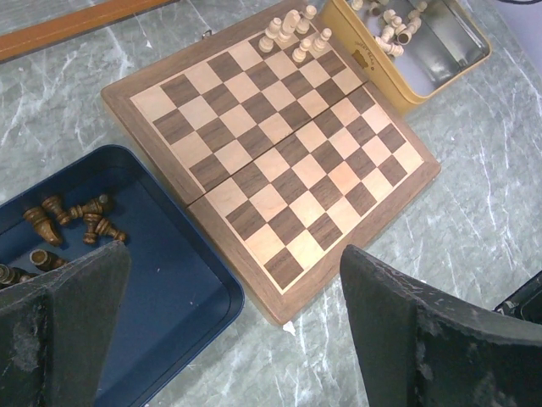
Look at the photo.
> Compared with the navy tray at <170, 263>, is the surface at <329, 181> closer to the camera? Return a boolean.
False
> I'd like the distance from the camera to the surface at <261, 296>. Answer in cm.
34.4
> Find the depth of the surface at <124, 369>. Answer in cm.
30.5
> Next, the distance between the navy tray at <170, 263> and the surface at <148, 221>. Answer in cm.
4.5
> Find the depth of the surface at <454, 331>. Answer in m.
0.069
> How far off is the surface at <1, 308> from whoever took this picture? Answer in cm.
7.5
